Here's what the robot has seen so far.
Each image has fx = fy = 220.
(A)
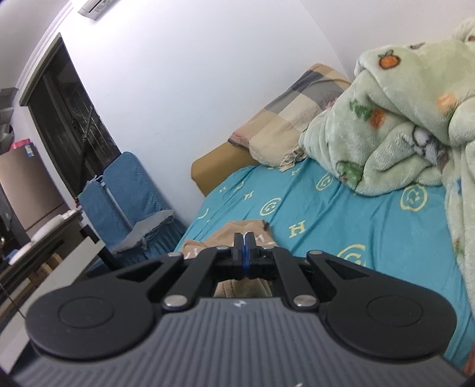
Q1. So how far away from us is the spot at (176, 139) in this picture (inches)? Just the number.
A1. 52.0

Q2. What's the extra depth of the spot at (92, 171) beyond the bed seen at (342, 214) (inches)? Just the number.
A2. 44.5

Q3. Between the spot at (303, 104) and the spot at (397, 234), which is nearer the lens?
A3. spot at (397, 234)

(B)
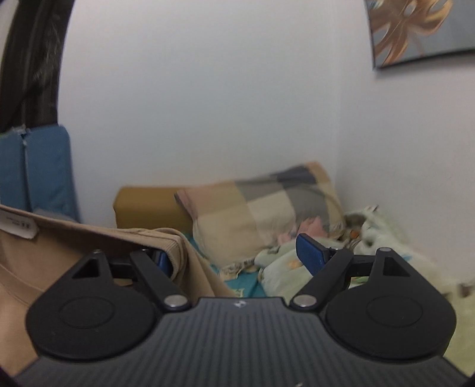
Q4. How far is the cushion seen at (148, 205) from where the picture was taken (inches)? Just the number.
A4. 35.3

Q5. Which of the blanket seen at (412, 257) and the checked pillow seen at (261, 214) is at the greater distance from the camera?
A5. checked pillow

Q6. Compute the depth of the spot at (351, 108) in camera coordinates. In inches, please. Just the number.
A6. 36.1

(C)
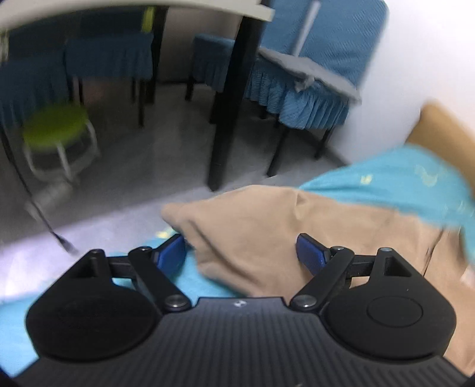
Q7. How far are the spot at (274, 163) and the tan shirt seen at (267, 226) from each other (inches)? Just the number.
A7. 29.8

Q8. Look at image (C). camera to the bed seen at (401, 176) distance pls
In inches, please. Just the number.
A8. 13.0

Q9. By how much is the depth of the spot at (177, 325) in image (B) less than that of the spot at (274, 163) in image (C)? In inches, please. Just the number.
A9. 32.6

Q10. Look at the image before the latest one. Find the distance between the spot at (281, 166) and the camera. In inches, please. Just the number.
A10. 40.9

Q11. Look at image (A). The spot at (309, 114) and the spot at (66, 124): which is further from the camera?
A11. spot at (66, 124)

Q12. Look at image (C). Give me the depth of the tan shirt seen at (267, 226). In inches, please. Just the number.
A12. 5.3

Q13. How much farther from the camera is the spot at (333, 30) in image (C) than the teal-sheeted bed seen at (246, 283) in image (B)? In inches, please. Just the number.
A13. 5.9

